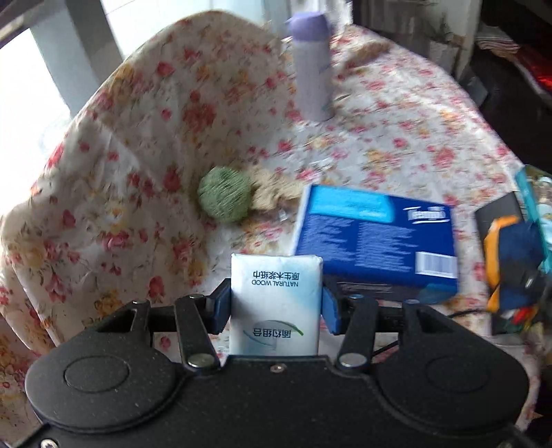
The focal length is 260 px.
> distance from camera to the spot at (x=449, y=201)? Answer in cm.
About 28.6 cm
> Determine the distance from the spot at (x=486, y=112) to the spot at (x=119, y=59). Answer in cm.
About 112.7 cm
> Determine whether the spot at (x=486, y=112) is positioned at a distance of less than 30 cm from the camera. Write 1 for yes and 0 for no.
0
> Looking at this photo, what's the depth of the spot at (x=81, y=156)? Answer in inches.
About 6.6 in
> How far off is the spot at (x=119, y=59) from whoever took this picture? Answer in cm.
About 28.0 cm
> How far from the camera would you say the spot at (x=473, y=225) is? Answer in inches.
About 10.3 in
